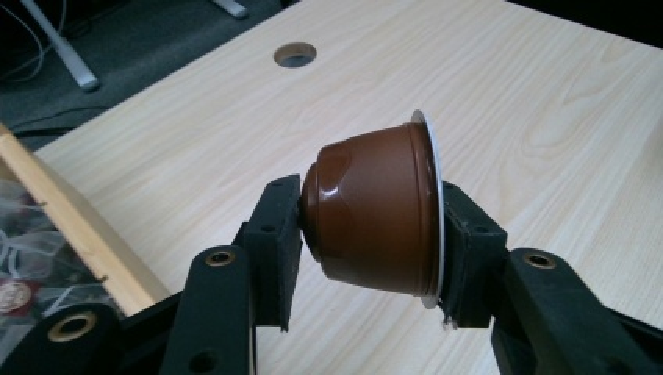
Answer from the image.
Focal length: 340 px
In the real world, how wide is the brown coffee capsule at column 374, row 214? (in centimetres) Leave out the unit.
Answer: 3.4
